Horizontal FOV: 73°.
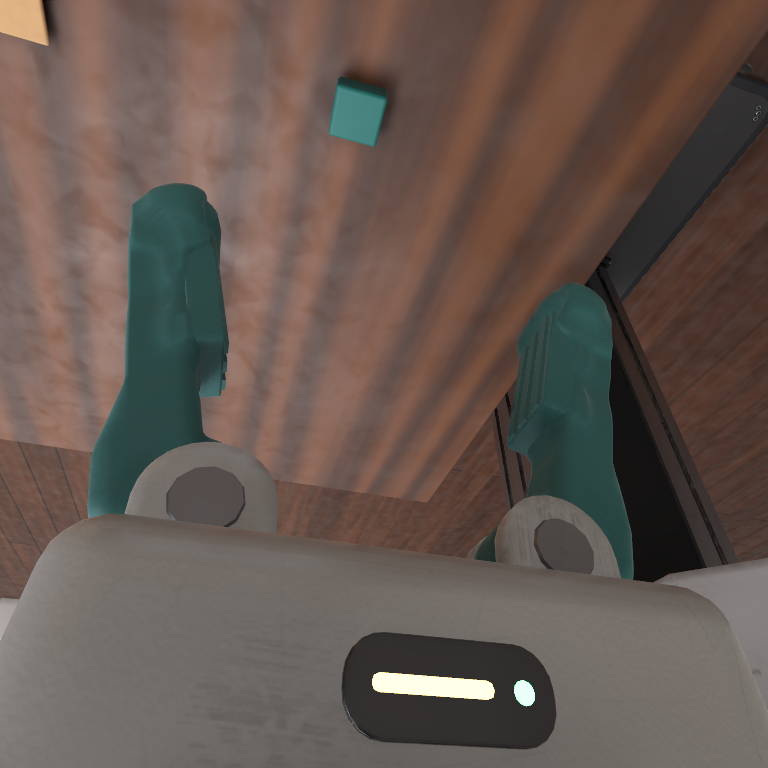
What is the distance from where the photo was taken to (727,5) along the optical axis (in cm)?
23.9

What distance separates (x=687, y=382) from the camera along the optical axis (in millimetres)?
1548

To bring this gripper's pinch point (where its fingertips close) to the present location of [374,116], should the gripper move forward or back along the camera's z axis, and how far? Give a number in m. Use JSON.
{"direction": "forward", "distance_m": 0.145}

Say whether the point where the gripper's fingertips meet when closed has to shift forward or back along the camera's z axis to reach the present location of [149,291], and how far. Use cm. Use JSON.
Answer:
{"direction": "back", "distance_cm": 3.2}

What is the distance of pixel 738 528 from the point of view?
7.447ft

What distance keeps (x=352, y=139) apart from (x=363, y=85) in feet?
0.08

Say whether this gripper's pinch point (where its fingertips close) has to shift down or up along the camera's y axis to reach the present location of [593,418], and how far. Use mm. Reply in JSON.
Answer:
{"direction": "down", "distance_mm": 32}

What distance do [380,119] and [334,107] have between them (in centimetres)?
2.4

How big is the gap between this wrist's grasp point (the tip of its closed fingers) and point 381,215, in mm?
216

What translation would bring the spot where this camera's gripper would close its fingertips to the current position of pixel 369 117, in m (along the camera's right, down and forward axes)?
(-0.008, -0.111, 0.145)

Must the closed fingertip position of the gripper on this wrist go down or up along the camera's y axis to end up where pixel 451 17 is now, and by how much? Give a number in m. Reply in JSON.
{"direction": "up", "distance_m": 0.147}

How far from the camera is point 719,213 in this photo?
113.0 centimetres

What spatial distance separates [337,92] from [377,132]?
28 mm

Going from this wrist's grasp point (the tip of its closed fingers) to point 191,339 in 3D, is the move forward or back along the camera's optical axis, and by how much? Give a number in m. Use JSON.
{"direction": "back", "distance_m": 0.039}

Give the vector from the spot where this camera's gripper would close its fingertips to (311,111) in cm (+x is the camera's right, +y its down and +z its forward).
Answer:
(-3.9, -12.0, 15.5)

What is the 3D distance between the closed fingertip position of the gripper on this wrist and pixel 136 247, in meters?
0.05

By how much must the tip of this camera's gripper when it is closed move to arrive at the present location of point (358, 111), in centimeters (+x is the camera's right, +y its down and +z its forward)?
(-1.3, -11.3, 14.3)

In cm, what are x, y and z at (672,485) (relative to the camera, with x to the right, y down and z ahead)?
(34.2, 12.0, 61.4)

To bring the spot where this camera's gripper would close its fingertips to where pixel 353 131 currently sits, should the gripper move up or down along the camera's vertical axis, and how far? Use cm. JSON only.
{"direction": "up", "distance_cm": 10.7}

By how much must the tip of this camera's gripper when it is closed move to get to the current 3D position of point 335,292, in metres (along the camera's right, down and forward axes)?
(-0.035, -0.040, 0.247)
